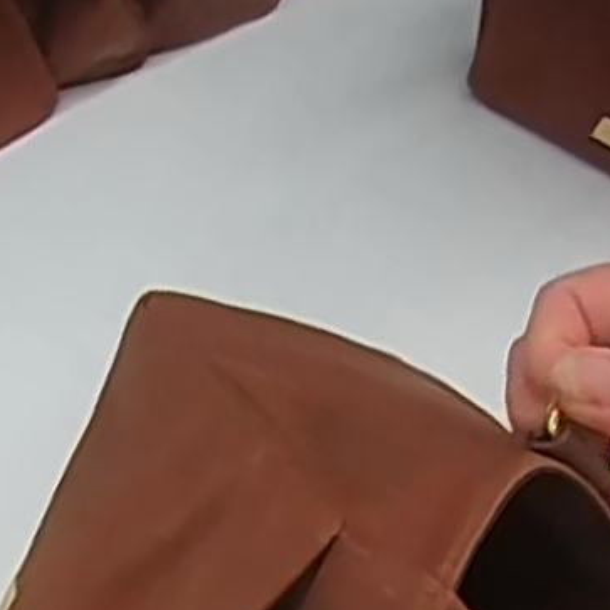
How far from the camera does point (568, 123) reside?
786mm

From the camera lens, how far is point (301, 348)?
0.40 metres

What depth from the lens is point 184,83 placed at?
3.042ft

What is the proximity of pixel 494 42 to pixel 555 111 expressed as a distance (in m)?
0.07

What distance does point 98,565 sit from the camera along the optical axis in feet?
1.19

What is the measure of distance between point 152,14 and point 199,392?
1.960 feet

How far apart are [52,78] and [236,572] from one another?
1.951 ft

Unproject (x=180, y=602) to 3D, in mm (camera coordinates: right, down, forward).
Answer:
(-33, 79, 315)

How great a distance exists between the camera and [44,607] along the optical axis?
14.91 inches

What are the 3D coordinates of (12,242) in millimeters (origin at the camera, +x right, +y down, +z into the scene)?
(-212, -44, 892)

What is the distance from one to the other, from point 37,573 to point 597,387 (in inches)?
7.97

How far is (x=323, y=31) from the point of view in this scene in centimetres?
91.9

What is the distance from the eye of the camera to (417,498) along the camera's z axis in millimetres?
280

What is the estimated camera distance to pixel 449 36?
3.004 ft

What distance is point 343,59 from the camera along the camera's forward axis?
3.043 feet

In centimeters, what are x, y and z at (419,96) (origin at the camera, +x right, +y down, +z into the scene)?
(8.9, -16.0, 92.7)

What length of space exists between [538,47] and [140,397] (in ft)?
1.63

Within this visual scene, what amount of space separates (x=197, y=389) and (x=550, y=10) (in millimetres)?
507
